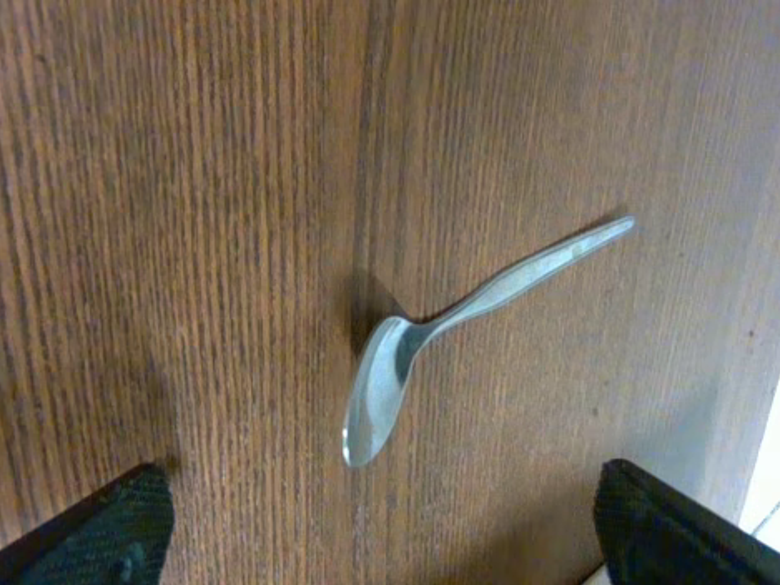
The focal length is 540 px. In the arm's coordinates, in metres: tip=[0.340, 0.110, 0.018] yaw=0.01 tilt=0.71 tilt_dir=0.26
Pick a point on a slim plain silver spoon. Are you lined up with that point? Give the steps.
Slim plain silver spoon: at (403, 338)
Going straight down, the gripper lands at: (290, 421)
Error right in the image ≈ 0.032 m
Error up in the image ≈ 0.013 m
Image right, in the arm's axes = (cos(yaw), sin(yaw)) = (cos(0.01), sin(0.01)) = (1.000, 0.010)
Image up, in the arm's axes = (-sin(yaw), cos(yaw)) = (-0.010, 1.000)
Move = error right · image right + error up · image up = 0.032 · (1.000, 0.010) + 0.013 · (-0.010, 1.000) = (0.032, 0.013) m
New position = tip + move = (0.340, 0.110) + (0.032, 0.013) = (0.372, 0.123) m
Distance to move = √(0.032² + 0.013²) = 0.035 m
Lined up (within 0.02 m)? 0.035 ≥ 0.02, so no
